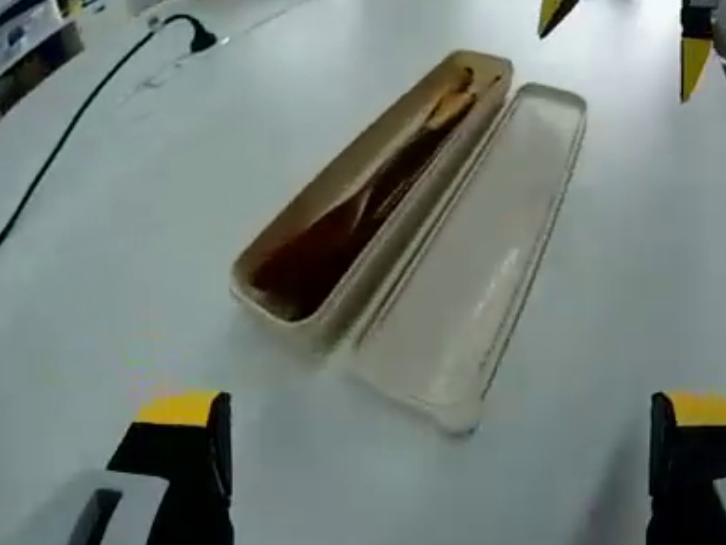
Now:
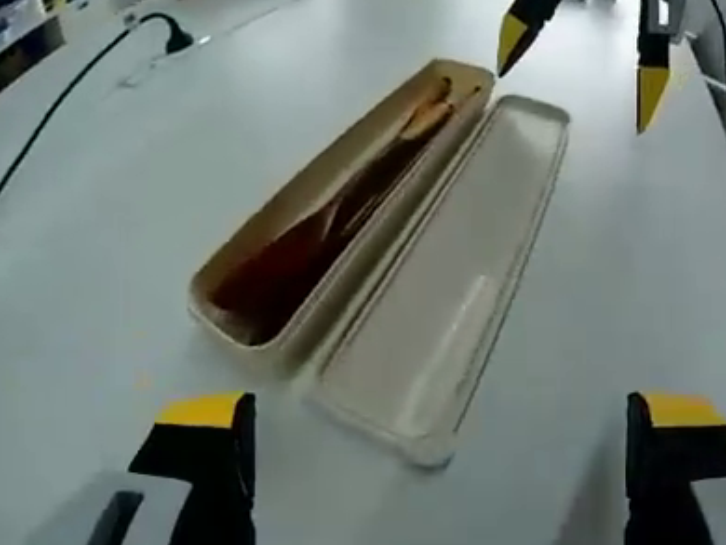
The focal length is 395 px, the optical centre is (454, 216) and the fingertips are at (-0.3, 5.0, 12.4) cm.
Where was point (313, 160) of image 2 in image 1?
[344, 150]
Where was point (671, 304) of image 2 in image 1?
[686, 287]
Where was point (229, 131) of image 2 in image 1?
[258, 125]
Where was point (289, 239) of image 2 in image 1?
[323, 224]
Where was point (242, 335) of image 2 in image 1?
[283, 312]
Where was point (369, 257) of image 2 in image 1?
[400, 239]
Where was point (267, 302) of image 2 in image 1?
[303, 283]
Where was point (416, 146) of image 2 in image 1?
[440, 134]
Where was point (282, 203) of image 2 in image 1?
[316, 190]
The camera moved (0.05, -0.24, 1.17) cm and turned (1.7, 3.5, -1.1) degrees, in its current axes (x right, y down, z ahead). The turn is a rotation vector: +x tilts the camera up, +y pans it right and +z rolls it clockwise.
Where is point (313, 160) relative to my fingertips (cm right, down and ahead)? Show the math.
In image 1: (344, 150)
Lens distortion: small
With the camera's turn undone = (344, 150) rotated by (-1.7, -3.5, 1.1) degrees = (319, 158)
Shift in x = 319 - 313 = 6 px, too small to triangulate
Estimated depth ≈ 19.2 cm
Right of the camera ≈ -7.2 cm
Down from the camera ≈ -2.8 cm
From the fingertips = (right, down, depth) - fingertips = (-7.2, -2.8, 19.2) - (-0.3, 5.0, 12.4) = (-6.9, -7.8, 6.8) cm
Between the fingers? no
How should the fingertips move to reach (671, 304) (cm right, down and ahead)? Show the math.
In image 1: (686, 287)
Lens distortion: too large to triangulate
Estimated depth ≈ 17.3 cm
Right of the camera ≈ 10.9 cm
Down from the camera ≈ 4.4 cm
From the fingertips = (right, down, depth) - fingertips = (10.9, 4.4, 17.3) - (-0.3, 5.0, 12.4) = (11.2, -0.6, 4.9) cm
Between the fingers? no
